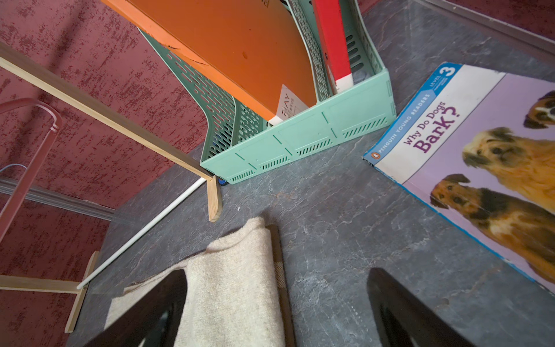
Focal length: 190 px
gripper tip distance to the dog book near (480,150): 25 centimetres.
